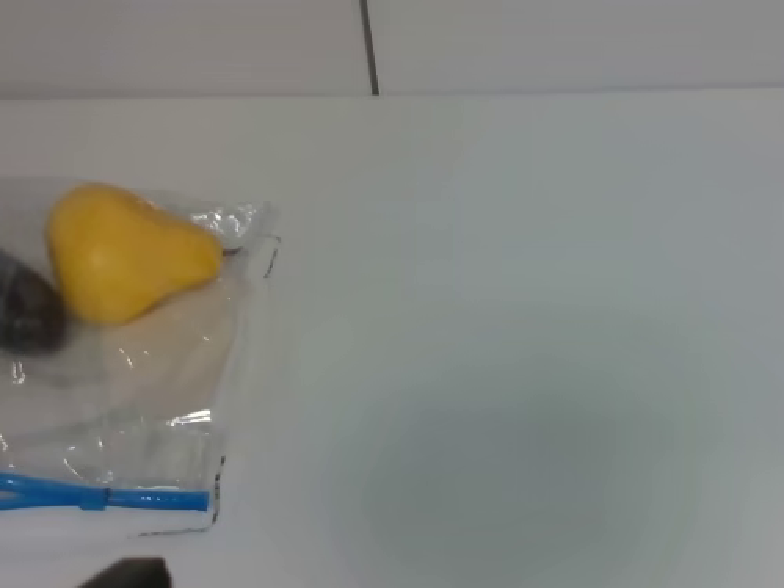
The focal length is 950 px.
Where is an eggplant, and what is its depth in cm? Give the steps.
Pixel: (30, 306)
Opposite edges: (34, 272), (34, 353)
Span in the image = 353 − 272 = 81 px
True span ≈ 4.5 cm
Distance = focal length × true span ÷ span in the image = 950 × 4.5 ÷ 81 = 52.8 cm
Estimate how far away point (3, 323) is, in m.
0.502
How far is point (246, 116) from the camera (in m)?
0.668
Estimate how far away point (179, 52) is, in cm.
66.9
